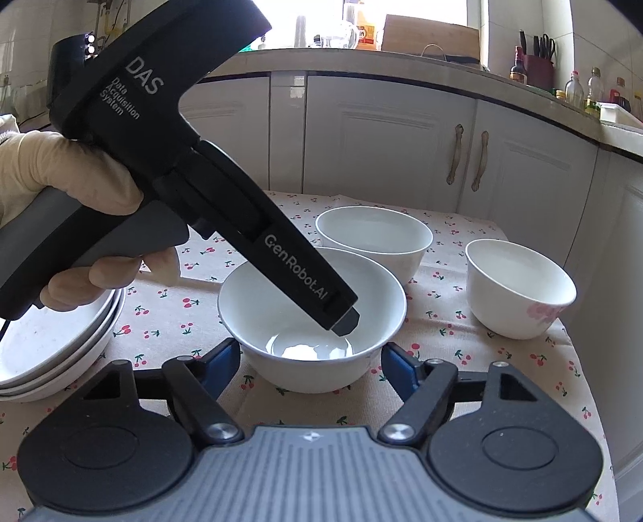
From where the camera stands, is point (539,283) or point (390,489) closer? point (390,489)
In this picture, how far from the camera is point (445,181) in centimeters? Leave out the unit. 62.3
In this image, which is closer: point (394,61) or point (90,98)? point (90,98)
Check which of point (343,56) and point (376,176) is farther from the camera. point (376,176)
